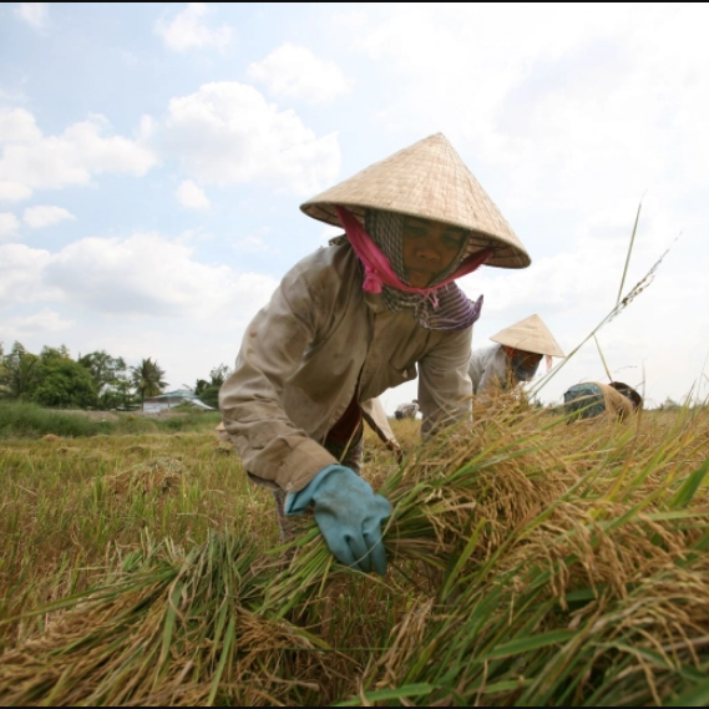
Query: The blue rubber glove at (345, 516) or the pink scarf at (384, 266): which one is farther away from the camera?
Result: The pink scarf
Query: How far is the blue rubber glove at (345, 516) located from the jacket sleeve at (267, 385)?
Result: 33.1 cm
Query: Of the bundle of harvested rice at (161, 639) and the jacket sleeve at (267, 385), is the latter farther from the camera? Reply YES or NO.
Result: YES
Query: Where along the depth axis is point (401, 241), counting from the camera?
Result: 132.8 cm
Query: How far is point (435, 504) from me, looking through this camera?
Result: 106.9 cm
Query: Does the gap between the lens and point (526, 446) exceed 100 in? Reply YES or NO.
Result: NO
